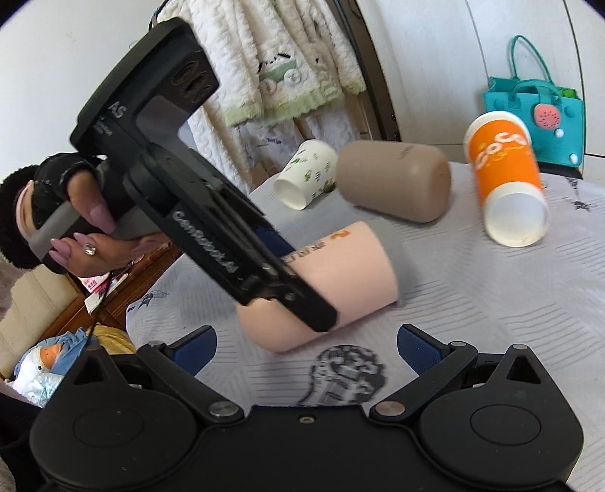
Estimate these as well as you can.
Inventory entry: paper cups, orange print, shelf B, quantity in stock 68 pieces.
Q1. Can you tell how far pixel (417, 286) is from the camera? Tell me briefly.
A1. Around 205 mm.

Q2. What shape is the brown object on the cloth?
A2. A cylinder with rounded edges

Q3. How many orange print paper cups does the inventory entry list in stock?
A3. The entry lists 68 pieces in stock.

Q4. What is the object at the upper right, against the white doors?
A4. A teal handbag

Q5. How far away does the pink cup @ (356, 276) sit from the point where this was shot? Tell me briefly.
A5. Close to 166 mm.

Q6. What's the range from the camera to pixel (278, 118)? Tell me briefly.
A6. About 702 mm.

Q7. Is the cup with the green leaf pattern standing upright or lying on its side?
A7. It is lying on its side.

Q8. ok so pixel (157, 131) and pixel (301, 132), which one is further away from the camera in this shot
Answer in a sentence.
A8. That's pixel (301, 132).

